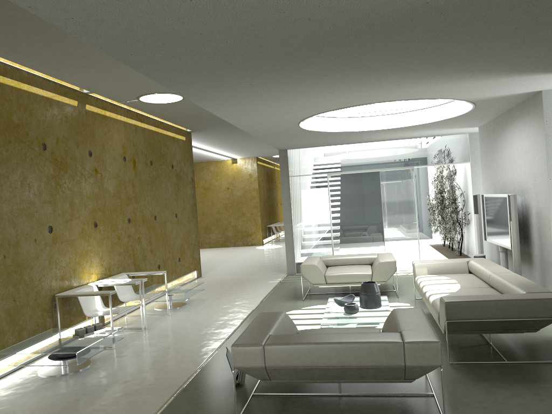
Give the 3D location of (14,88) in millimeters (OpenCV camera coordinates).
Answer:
(-2906, -1317, 5320)

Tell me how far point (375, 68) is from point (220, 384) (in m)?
3.13

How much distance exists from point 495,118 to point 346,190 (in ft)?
10.8

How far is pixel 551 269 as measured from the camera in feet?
19.2

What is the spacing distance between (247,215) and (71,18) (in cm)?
1521

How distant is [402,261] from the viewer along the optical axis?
9902 millimetres

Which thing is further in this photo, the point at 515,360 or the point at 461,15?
the point at 515,360

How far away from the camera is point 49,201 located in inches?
227

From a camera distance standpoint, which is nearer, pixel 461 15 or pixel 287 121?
pixel 461 15

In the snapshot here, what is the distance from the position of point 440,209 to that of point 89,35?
32.9 feet

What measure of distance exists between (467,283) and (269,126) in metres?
3.44

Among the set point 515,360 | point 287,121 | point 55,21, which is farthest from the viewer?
point 287,121

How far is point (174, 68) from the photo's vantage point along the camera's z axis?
3787mm

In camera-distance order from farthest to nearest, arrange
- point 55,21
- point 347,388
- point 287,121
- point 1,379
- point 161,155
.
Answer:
1. point 161,155
2. point 287,121
3. point 1,379
4. point 347,388
5. point 55,21

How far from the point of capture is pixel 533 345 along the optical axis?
186 inches

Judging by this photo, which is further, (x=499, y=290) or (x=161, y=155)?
(x=161, y=155)

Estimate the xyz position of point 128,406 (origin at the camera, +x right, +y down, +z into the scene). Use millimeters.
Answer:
(-1218, 1640, 3935)

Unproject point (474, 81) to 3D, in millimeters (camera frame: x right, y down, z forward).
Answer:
(2075, -1313, 5008)

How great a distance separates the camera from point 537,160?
6.03m

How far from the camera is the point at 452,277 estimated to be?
6.32 m

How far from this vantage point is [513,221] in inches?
242

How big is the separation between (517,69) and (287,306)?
4.42 metres

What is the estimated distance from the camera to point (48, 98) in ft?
19.3
